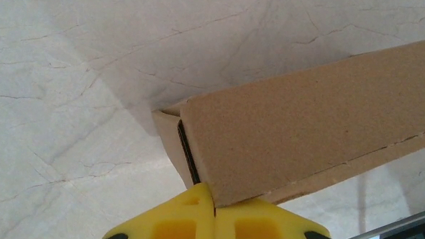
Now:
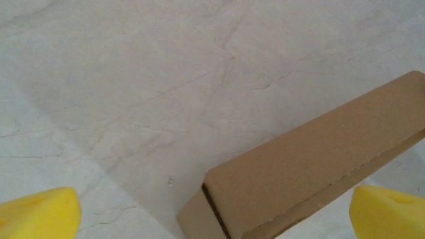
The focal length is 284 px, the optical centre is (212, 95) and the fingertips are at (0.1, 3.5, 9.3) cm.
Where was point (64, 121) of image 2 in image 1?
[45, 54]
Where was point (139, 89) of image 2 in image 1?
[149, 23]
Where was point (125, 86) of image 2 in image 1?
[130, 15]
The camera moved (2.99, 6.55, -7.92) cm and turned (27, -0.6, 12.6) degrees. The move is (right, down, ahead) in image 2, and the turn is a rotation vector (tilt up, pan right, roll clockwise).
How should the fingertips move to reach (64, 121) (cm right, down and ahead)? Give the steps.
Match in image 1: (45, 54)
Lens distortion: small
With the camera's turn undone = (45, 54) rotated by (-27, 0.6, -12.6) degrees = (47, 232)
Disparity in y = 232 - 121 = 111 px
Pixels from centre = 232 - 95 = 137 px
Depth = (focal length * move down - pixels from centre * move ahead) / disparity = (284 * 6.55 - 137 * (-7.92)) / 111 = (1860.2 - (-1085.04)) / 111 = 2945.24 / 111 = 26.5 cm
Right of the camera ~ -13.9 cm
Down from the camera ~ 2.5 cm
Offset = (right, down, depth) - fingertips = (-13.9, 2.5, 26.5) - (0.1, 3.5, 9.3) = (-14.0, -1.0, 17.2) cm
Between the fingers? no
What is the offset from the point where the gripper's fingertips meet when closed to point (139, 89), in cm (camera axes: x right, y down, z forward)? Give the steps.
Match in image 1: (149, 23)
Lens distortion: small
With the camera's turn undone = (149, 23) rotated by (-27, 0.6, -12.6) degrees = (153, 174)
Disparity in y = 174 - 89 = 85 px
Pixels from centre = 174 - 95 = 79 px
Depth = (focal length * move down - pixels from centre * move ahead) / disparity = (284 * 6.55 - 79 * (-7.92)) / 85 = (1860.2 - (-625.68)) / 85 = 2485.88 / 85 = 29.2 cm
Right of the camera = (x - centre x) * depth / focal length = (139 - 212) * 29.2 / 284 = -7.5 cm
Down from the camera = (y - centre y) * depth / focal length = (89 - 95) * 29.2 / 284 = -0.6 cm
Offset = (right, down, depth) - fingertips = (-7.5, -0.6, 29.2) - (0.1, 3.5, 9.3) = (-7.6, -4.1, 19.9) cm
Between the fingers? no
